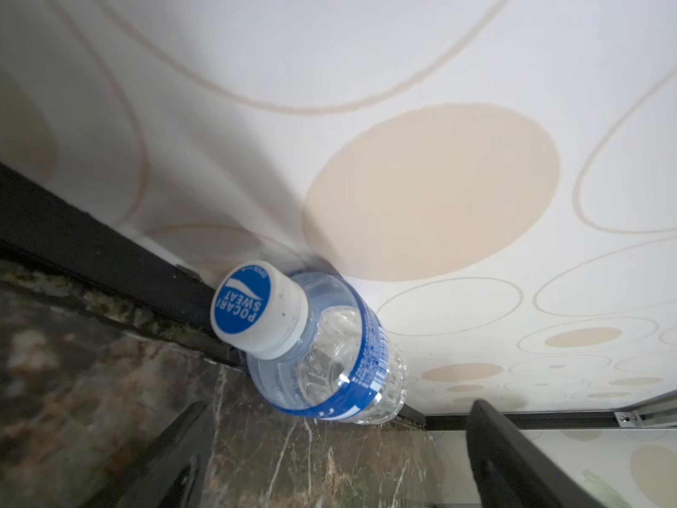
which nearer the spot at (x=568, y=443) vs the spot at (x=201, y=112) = spot at (x=201, y=112)
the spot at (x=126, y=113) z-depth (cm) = 8.0
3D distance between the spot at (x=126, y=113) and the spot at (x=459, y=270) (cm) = 16.0
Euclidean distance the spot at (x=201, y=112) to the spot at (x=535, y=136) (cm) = 10.4
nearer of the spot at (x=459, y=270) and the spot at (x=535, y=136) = spot at (x=535, y=136)
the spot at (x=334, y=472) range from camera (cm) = 19.9
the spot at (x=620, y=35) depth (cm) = 6.9
